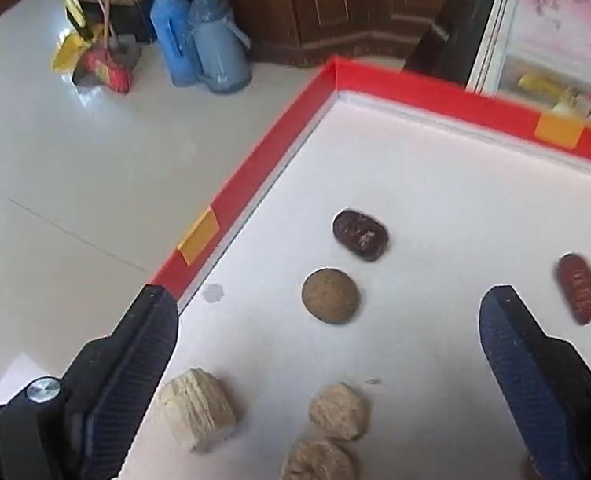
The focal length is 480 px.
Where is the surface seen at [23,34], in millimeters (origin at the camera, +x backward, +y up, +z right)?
(-2352, 1137, -1645)

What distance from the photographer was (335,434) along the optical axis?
16.3 cm

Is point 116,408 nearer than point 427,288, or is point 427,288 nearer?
point 116,408

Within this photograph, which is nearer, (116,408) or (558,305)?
(116,408)

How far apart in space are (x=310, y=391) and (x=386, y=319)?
4.4 cm

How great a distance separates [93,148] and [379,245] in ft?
5.131

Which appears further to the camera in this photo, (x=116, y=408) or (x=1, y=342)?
(x=1, y=342)

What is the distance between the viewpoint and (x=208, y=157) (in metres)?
1.426

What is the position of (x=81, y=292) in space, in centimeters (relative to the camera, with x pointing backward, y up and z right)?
(-120.5, -15.6, -57.0)

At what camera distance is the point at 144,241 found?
127.2 cm

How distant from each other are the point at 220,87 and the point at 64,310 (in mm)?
882

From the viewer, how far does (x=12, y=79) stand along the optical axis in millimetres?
2012

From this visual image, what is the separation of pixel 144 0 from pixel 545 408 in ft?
6.777

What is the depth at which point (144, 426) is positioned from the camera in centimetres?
18.4

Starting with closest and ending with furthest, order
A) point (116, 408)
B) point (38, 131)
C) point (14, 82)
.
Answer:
point (116, 408), point (38, 131), point (14, 82)

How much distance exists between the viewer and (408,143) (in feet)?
0.831

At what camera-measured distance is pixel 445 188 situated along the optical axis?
23.3cm

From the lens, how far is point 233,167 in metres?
1.384

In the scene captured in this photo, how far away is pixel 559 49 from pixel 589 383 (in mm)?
316

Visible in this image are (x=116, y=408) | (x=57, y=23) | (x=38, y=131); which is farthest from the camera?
(x=57, y=23)

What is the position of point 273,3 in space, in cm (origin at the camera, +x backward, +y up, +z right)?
(-141.5, 74.9, -8.0)

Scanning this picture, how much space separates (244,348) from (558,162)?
0.187m

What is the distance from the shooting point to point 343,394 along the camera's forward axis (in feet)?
0.550
